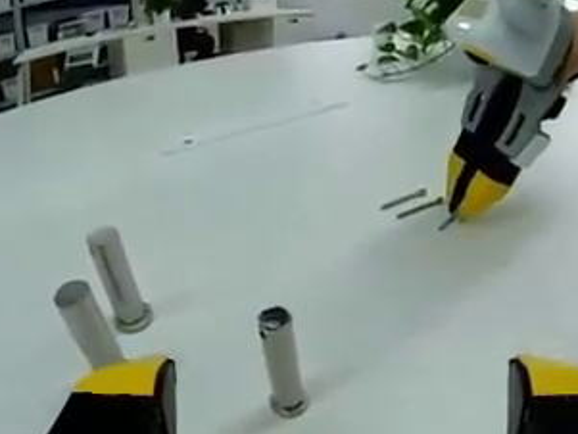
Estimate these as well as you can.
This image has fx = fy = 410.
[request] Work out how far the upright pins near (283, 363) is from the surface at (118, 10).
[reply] 5402 mm
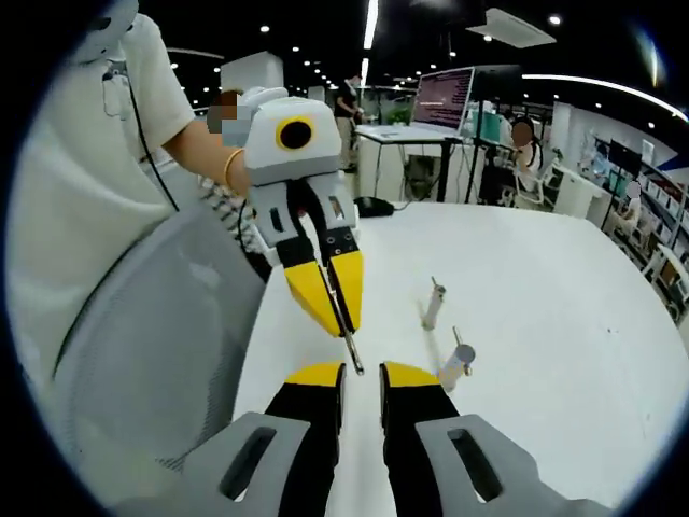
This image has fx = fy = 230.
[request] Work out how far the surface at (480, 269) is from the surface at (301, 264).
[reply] 329 mm
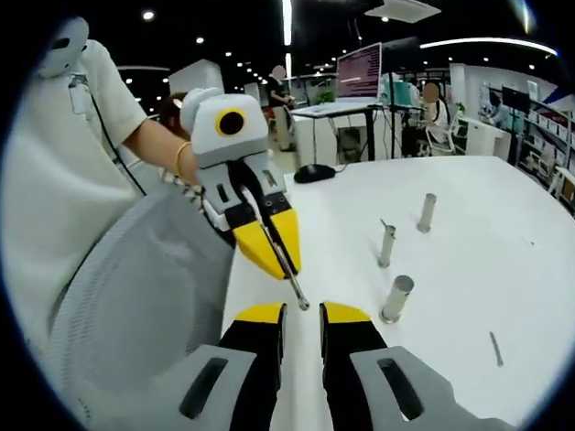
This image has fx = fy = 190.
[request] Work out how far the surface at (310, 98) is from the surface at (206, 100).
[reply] 5087 mm
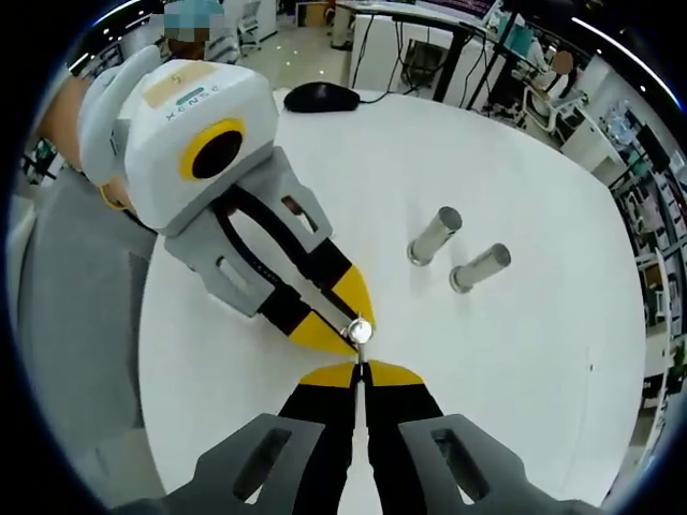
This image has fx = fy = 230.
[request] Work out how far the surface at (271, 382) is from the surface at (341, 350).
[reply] 77 mm
